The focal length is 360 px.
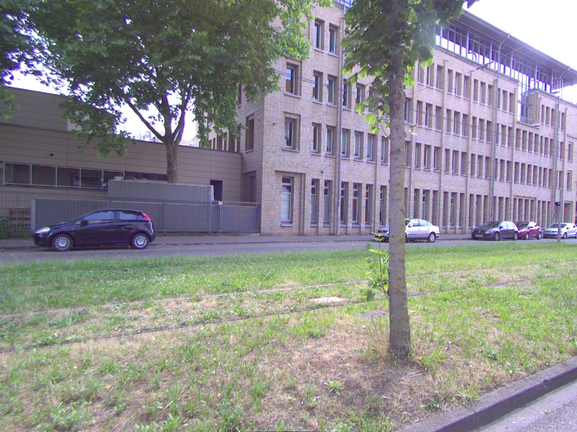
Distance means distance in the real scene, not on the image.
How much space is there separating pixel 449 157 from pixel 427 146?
2868 millimetres

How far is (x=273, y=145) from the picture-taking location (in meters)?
21.6

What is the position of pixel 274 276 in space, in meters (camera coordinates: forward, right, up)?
(7.56, -0.29, -1.24)

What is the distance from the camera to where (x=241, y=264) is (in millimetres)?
9080

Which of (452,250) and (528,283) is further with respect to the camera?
(452,250)

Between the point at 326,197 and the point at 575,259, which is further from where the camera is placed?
the point at 326,197

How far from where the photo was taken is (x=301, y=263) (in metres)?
9.76

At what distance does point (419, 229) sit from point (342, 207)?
550cm

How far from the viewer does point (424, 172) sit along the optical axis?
95.4 feet

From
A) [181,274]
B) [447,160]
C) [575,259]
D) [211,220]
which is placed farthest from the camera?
[447,160]

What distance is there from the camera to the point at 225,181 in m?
23.3

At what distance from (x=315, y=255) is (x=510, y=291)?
5.84 meters

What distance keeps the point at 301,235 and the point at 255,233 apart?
108 inches

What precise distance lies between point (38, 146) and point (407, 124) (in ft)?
67.0

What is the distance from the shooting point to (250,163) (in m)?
22.3

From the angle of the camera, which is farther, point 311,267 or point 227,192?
point 227,192

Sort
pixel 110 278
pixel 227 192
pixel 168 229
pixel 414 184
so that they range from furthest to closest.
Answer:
pixel 414 184
pixel 227 192
pixel 168 229
pixel 110 278

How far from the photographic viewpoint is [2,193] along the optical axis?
17399mm

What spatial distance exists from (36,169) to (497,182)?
38375 millimetres

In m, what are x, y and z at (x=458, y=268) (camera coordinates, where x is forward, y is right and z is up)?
(9.43, 4.53, -1.35)

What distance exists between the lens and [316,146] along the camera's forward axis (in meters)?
23.7

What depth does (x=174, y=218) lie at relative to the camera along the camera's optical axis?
18.8 metres

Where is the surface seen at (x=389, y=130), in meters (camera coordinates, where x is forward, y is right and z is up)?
(3.30, 0.94, 0.76)
